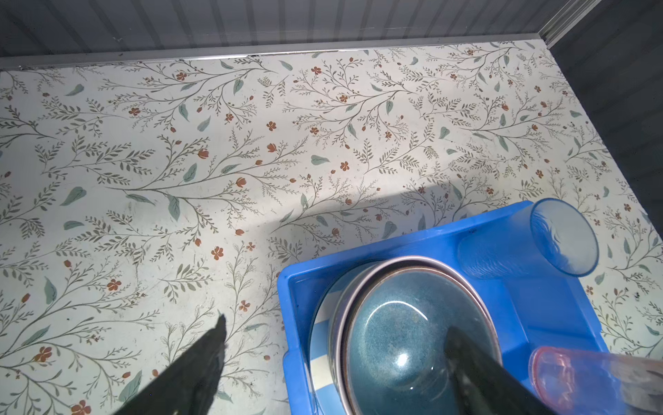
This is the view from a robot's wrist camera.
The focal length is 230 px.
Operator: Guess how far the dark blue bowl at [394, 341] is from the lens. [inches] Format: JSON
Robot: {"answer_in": 9.7}
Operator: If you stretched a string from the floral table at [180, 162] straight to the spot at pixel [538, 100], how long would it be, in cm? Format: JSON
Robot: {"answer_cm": 74.0}
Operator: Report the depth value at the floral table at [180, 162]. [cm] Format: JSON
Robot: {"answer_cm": 36.0}
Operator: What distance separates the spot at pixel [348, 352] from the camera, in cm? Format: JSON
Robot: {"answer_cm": 18.2}
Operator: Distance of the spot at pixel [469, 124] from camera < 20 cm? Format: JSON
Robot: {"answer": false}
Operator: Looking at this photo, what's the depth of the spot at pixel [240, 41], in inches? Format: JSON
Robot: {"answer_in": 18.1}
